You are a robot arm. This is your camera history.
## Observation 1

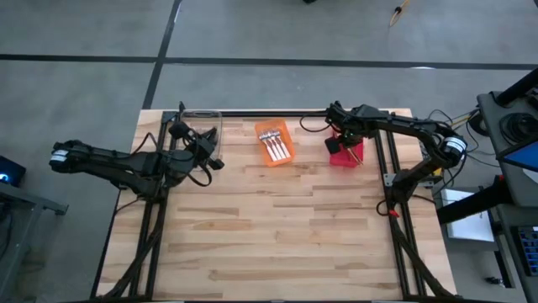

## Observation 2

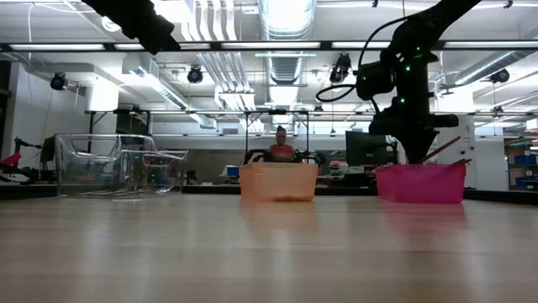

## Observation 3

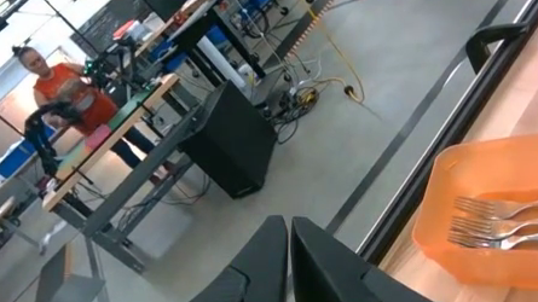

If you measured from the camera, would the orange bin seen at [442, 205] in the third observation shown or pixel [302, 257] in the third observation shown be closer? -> Pixel [302, 257] in the third observation shown
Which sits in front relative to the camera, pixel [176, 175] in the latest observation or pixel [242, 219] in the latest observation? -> Pixel [242, 219] in the latest observation
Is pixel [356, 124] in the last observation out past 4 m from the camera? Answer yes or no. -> No
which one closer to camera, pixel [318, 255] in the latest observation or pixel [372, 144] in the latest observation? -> Pixel [318, 255] in the latest observation
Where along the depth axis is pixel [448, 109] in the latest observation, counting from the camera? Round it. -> 2.0 m
